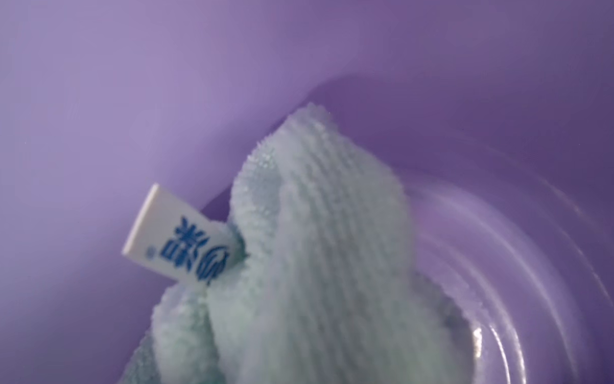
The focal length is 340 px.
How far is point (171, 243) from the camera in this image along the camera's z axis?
0.078 m

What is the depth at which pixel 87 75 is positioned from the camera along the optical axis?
0.067 m

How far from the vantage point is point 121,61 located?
67 mm

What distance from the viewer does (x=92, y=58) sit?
65 mm

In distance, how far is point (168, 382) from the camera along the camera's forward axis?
8.2cm
